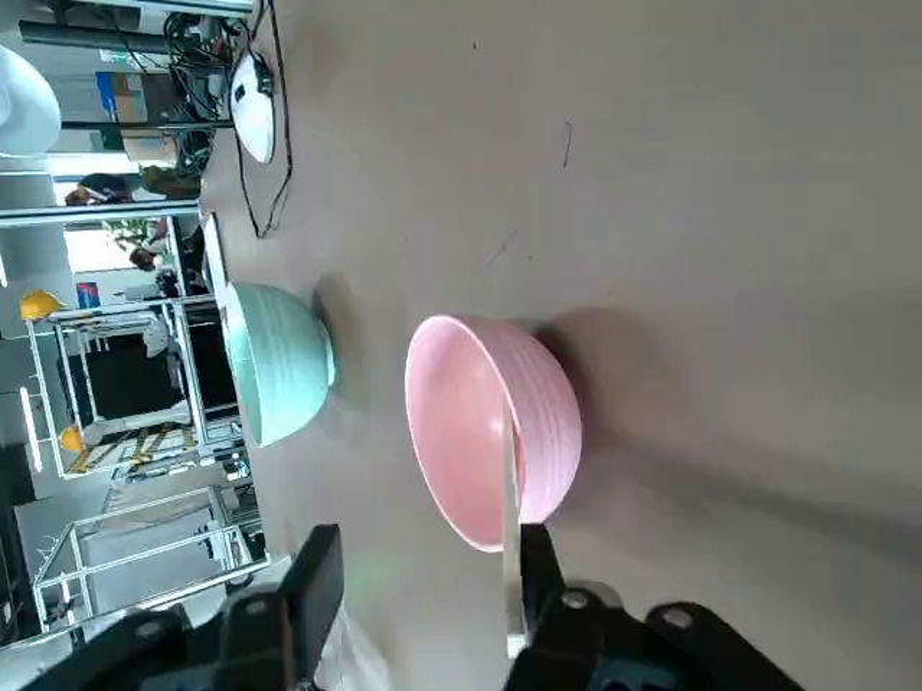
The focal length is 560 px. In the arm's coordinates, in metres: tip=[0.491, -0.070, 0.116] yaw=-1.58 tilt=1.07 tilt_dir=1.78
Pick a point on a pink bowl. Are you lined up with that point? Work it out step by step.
Pink bowl: pixel (471, 363)
Where the gripper would land, going straight down: (718, 440)
Error right in the picture: about -0.143 m
Error up in the picture: about -0.007 m (measured in the arm's xy plane; from this camera angle, the point appears above the landing spot)
Picture right, in the arm's axes = (cos(yaw), sin(yaw)) = (cos(-1.58), sin(-1.58)) = (-0.009, -1.000)
Picture up, in the arm's axes = (-sin(yaw), cos(yaw)) = (1.000, -0.009)
Move = error right * picture right + error up * picture up = -0.143 * (-0.009, -1.000) + (-0.007) * (1.000, -0.009) = (-0.006, 0.143) m
New position = tip + move = (0.491, -0.070) + (-0.006, 0.143) = (0.485, 0.073) m
Distance to move = sqrt((-0.006)^2 + 0.143^2) = 0.143 m
Lined up (within 0.02 m)? 0.143 >= 0.02, so no
